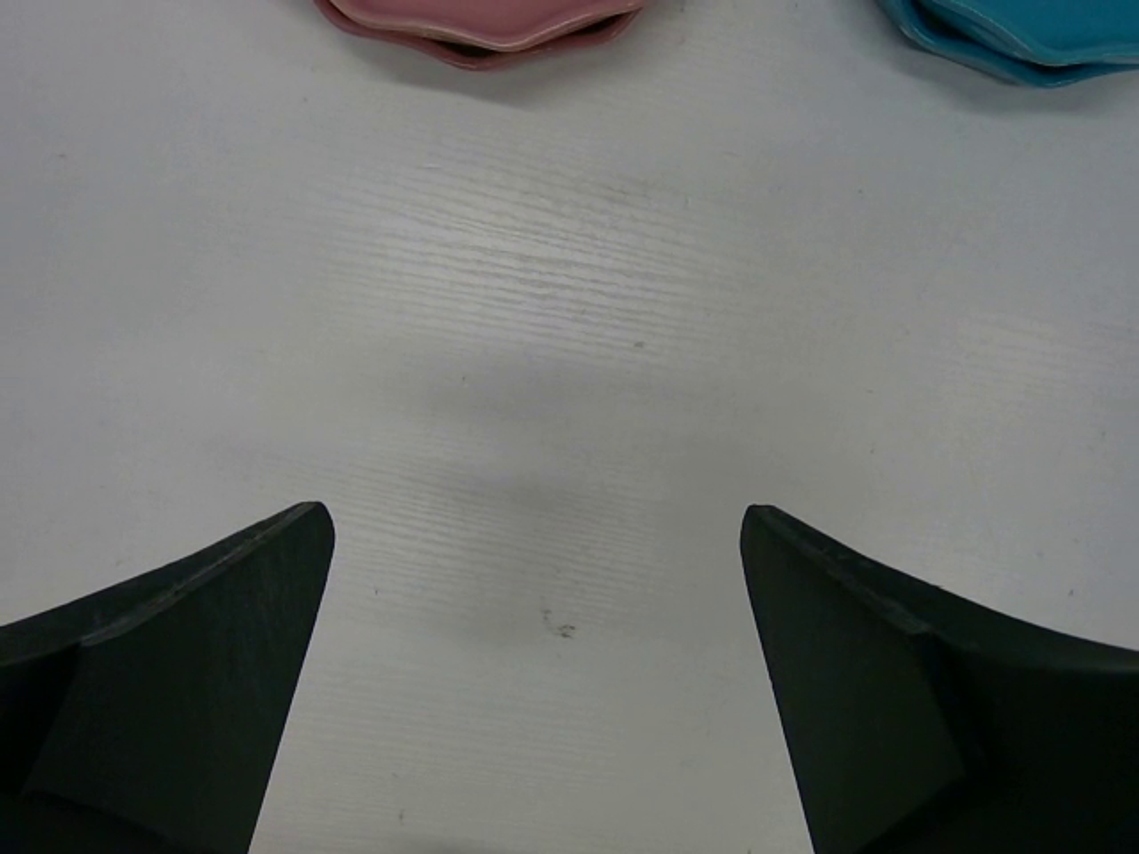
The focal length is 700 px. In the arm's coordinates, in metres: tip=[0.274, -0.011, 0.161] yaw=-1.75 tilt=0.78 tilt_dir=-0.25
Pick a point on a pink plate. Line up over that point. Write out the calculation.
Pink plate: at (468, 34)
Going straight down, the gripper lands at: (527, 443)
Error right in the picture: about -0.020 m
Error up in the picture: about 0.144 m
Picture right, in the arm's axes = (cos(yaw), sin(yaw)) = (cos(-1.75), sin(-1.75)) = (-0.178, -0.984)
Picture up, in the arm's axes = (-sin(yaw), cos(yaw)) = (0.984, -0.178)
Move = error right * picture right + error up * picture up = -0.020 * (-0.178, -0.984) + 0.144 * (0.984, -0.178) = (0.145, -0.006) m
New position = tip + move = (0.274, -0.011) + (0.145, -0.006) = (0.419, -0.017) m
Distance to move = sqrt(0.145^2 + (-0.006)^2) = 0.145 m
Lined up before the move (within 0.02 m)? 0.145 >= 0.02, so no
